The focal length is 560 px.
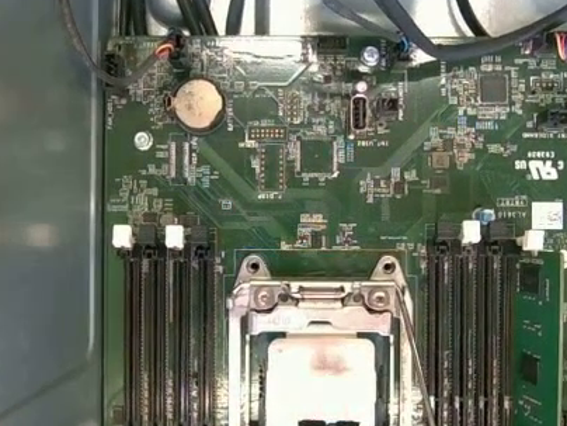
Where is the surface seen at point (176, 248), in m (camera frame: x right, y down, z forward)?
(-0.042, 0.014, 0.218)

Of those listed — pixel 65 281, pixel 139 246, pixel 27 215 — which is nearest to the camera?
pixel 27 215

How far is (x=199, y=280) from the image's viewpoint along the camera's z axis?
228 millimetres

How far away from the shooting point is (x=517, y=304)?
8.51 inches

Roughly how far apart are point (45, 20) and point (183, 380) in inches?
5.63

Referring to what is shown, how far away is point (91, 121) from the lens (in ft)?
0.748

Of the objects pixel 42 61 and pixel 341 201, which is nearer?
pixel 42 61

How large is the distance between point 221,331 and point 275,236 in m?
0.045

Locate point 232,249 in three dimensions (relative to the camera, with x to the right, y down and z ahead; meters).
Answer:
(-0.021, 0.015, 0.231)

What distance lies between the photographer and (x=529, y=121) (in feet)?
0.753

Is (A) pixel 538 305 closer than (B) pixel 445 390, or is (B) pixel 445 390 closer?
(A) pixel 538 305

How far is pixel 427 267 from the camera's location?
8.90 inches

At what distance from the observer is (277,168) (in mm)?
232

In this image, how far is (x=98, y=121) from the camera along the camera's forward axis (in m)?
0.232

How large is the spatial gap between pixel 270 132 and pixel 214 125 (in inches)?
0.91

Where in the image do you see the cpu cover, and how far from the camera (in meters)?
[315,298], 0.224 meters

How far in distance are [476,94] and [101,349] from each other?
0.188m

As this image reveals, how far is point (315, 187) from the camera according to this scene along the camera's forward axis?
231mm
